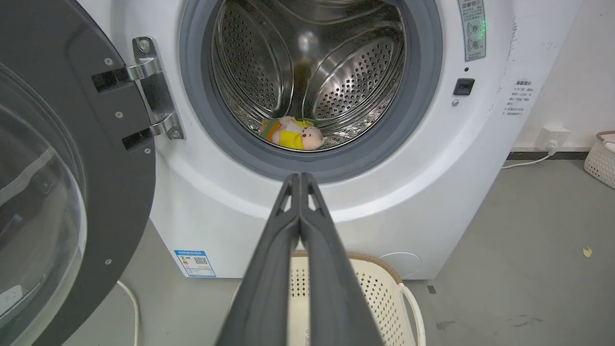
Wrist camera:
For the surface at (138, 155) versus the surface at (510, 195), closer to the camera is the surface at (138, 155).
As far as I can tell, the surface at (54, 176) is 0.232 metres from the camera.
The distance from the camera to the surface at (317, 167) is 0.424 metres.
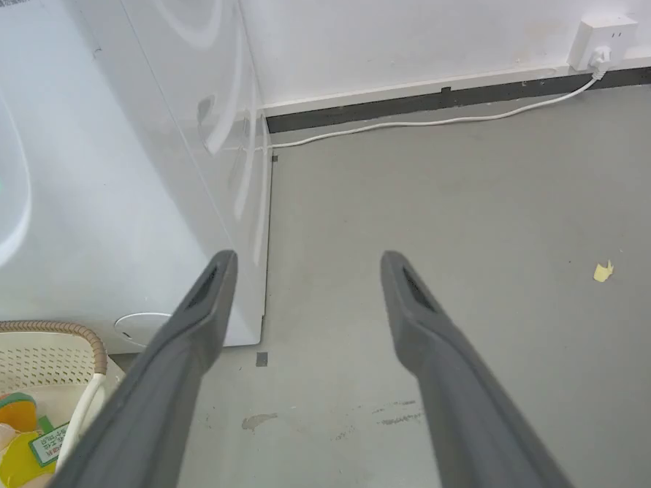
For the surface at (56, 12) versus the surface at (267, 32), closer to the camera is the surface at (56, 12).
As far as I can tell, the surface at (592, 93) is 0.842 metres from the camera.
The distance from the camera to the surface at (242, 343) is 0.498 metres.
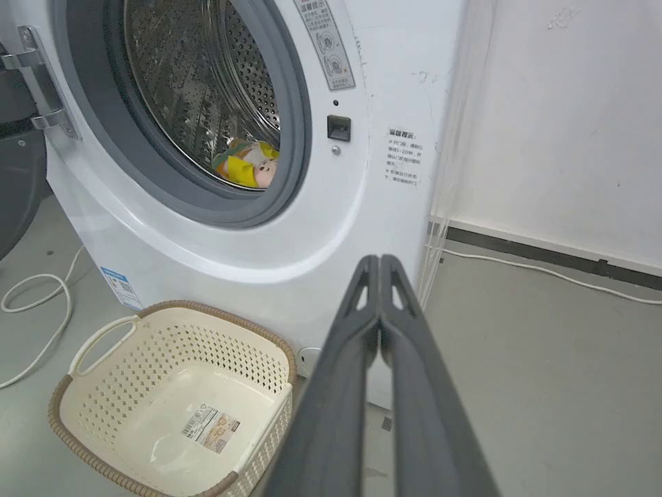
For the surface at (548, 357) versus the surface at (102, 93), closer to the camera is the surface at (102, 93).
As far as I can tell, the surface at (216, 63) is 0.589 metres from the camera.
The distance from the camera to the surface at (6, 219) is 0.528 metres.
